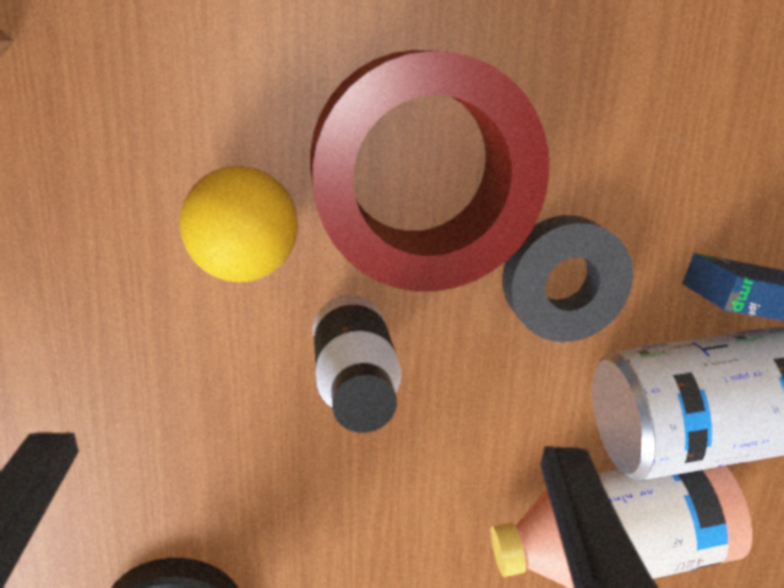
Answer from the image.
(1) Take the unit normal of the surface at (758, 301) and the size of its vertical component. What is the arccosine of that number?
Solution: 0°
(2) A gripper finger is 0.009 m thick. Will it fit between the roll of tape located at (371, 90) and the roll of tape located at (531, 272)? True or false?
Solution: True
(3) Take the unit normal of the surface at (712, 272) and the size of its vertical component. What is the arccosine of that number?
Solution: 90°
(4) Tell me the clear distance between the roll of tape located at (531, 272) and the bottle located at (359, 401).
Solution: 0.071 m
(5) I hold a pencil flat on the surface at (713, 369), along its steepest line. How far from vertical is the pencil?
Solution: 29°
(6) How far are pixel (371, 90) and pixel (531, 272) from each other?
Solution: 0.138 m
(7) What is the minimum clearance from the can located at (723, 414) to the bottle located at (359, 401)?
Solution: 0.127 m
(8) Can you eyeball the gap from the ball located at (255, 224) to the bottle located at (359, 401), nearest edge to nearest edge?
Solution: 0.041 m
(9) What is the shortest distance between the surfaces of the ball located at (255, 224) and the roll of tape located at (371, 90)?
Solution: 0.011 m
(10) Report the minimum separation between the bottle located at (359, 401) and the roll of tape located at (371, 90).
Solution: 0.025 m
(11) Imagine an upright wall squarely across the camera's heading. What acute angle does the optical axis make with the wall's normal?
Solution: 68°
